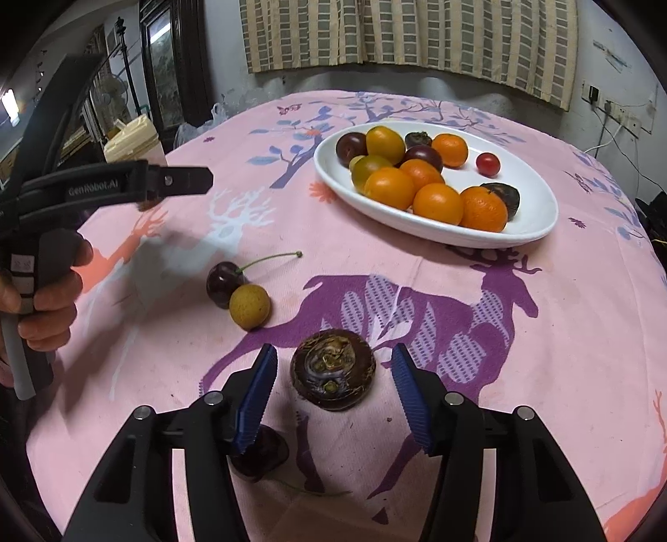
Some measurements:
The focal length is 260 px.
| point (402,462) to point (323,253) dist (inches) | 5.7 |
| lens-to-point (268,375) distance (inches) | 3.9 |
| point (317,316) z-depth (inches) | 6.1 |
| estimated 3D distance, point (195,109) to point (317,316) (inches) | 64.7 |
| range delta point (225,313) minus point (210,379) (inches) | 1.2 |
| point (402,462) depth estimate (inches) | 3.9 |
